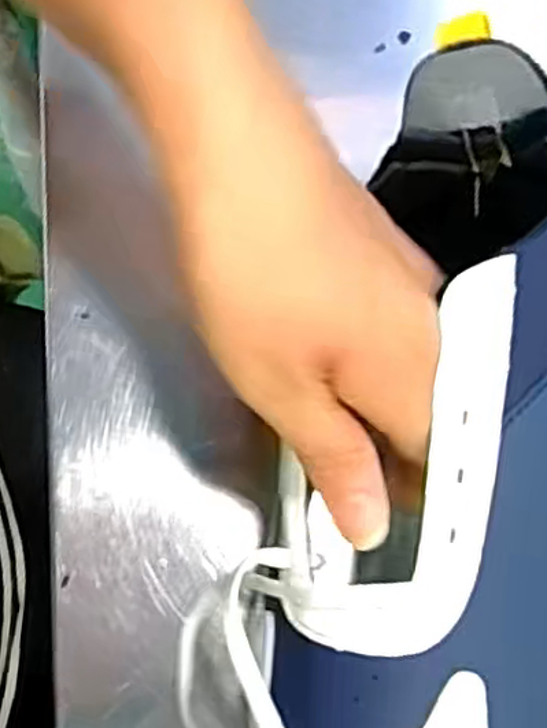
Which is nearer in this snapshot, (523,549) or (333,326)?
(333,326)

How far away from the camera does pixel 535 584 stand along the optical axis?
0.245m

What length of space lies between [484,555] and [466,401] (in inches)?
1.76

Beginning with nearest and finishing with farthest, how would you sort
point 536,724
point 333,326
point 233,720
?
point 333,326, point 536,724, point 233,720

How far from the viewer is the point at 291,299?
211 millimetres

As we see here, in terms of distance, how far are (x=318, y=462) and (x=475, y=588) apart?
0.190 feet

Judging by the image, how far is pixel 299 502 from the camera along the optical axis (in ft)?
0.885

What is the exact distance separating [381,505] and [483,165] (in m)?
0.127

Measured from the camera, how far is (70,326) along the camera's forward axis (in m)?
0.342

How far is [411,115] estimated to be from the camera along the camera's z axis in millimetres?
292

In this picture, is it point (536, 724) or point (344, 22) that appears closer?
point (536, 724)

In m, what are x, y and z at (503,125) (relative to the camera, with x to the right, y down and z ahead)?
(0.074, -0.076, 0.285)

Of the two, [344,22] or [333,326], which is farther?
[344,22]

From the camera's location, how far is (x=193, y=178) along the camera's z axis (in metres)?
0.205

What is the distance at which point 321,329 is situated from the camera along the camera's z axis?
0.700ft

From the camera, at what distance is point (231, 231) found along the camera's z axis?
8.17 inches

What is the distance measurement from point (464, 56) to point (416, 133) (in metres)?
0.029

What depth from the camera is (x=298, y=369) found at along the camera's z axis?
8.55 inches

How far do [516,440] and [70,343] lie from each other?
18.1cm

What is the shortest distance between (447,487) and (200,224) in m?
0.104

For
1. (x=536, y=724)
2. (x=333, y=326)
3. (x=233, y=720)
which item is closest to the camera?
(x=333, y=326)

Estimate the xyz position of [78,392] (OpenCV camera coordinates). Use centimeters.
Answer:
(-7.9, 1.2, 34.1)

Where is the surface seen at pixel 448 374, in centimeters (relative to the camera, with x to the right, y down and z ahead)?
(5.0, 0.4, 24.6)
